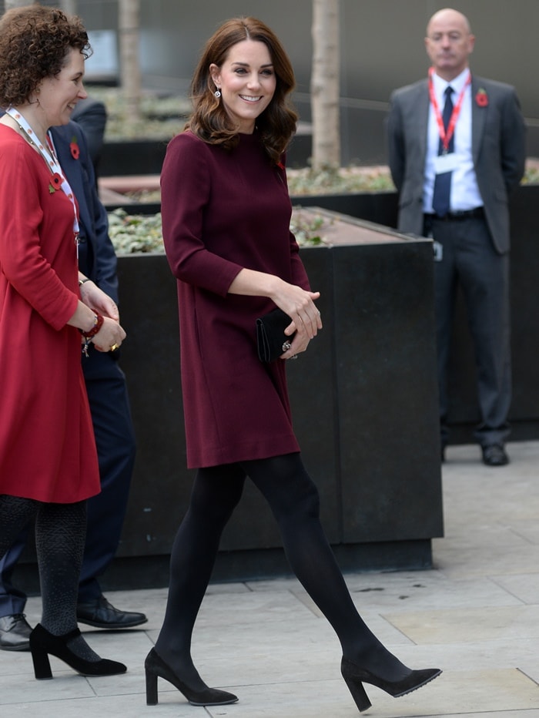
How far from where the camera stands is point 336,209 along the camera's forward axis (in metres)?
16.5

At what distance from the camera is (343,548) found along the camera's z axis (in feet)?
37.2

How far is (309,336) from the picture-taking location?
7766 mm

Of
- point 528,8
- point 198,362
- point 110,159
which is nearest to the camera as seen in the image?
point 198,362

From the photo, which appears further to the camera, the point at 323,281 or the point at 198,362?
the point at 323,281

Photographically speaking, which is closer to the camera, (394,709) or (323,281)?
(394,709)

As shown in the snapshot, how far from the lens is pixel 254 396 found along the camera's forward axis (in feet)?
25.6

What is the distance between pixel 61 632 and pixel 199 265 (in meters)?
1.52

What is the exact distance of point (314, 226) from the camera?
12414mm

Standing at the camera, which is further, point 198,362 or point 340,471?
point 340,471

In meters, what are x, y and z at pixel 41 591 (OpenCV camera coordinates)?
(-0.71, 0.73, 8.59)

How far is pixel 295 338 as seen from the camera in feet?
25.5

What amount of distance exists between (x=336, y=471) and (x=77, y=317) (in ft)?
10.9

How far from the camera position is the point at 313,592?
7754mm

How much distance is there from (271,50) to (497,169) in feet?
23.7

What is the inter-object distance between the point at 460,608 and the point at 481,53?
1198 cm

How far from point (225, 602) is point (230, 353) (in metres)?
3.06

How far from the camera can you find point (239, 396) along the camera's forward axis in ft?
25.6

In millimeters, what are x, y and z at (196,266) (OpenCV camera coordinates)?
(-203, -258, 7617)

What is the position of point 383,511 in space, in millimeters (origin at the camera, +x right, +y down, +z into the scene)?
(467, 626, 11250)

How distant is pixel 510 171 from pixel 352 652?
7794 mm

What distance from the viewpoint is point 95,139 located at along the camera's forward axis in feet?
50.2

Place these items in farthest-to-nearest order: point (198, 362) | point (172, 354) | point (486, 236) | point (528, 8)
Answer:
point (528, 8) > point (486, 236) > point (172, 354) > point (198, 362)
